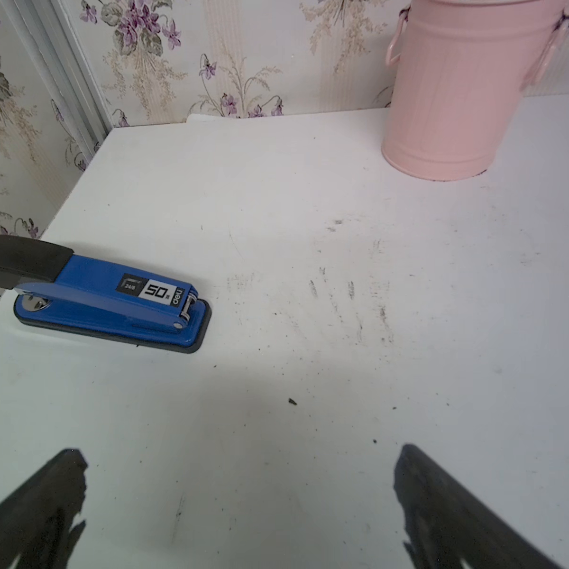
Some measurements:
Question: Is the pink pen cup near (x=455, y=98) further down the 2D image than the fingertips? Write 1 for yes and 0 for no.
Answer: 0.

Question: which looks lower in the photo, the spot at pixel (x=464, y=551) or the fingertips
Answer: The spot at pixel (x=464, y=551) is lower in the photo.

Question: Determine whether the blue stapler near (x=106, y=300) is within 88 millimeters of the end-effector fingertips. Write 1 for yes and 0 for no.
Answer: 0

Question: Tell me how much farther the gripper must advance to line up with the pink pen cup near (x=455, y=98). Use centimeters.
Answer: The pink pen cup near (x=455, y=98) is 19.4 centimeters ahead.

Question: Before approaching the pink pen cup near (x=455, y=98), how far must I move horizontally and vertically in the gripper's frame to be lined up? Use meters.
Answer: To center the pink pen cup near (x=455, y=98) on the tool axis, the gripper moves 0.153 meters right and 0.094 meters up.

